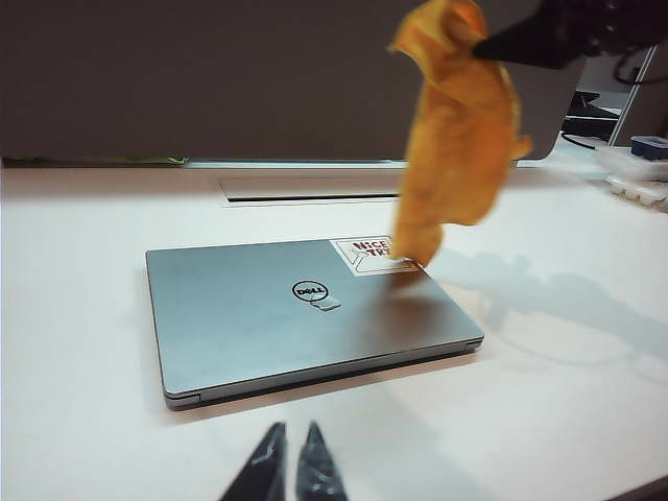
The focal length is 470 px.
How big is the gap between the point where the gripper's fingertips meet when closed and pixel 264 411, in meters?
0.327

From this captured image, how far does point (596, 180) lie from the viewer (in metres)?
1.133

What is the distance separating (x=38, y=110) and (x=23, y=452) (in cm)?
53.2

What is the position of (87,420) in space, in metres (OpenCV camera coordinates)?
(-0.199, 0.131, 0.371)

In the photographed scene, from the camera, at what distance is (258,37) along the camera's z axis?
731 mm

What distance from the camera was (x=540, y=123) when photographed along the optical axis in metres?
1.047

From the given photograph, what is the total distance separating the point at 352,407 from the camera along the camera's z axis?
42.1 centimetres

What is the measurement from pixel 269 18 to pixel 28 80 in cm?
35.1

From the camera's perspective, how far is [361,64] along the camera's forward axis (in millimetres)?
814

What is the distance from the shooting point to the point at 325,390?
0.432m

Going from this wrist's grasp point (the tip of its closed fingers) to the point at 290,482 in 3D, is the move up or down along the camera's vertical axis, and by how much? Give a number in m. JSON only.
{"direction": "down", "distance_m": 0.133}

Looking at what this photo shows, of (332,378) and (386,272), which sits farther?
(386,272)

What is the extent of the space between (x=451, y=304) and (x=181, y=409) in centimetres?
31.0

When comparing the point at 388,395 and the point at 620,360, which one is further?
the point at 620,360

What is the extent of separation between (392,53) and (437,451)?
2.181 ft

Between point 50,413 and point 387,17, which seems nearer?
point 50,413

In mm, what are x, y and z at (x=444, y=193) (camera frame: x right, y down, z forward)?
(109, -63, 512)

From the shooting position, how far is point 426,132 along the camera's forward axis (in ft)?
1.555

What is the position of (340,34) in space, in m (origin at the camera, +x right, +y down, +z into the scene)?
(-0.003, -0.352, 0.772)

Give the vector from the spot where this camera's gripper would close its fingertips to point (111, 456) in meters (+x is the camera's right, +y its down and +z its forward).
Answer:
(-0.160, 0.112, 0.253)

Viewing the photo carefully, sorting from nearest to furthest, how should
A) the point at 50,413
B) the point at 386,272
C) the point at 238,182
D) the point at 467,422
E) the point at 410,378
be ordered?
the point at 50,413 → the point at 467,422 → the point at 410,378 → the point at 386,272 → the point at 238,182

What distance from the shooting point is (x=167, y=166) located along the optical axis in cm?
81.2

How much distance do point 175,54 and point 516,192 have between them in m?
0.681

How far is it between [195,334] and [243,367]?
0.062 metres

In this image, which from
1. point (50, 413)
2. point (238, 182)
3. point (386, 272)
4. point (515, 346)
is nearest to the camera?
point (50, 413)

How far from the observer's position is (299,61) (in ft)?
2.539

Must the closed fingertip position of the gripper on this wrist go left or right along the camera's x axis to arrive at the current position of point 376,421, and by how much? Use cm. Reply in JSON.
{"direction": "right", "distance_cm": 3.8}
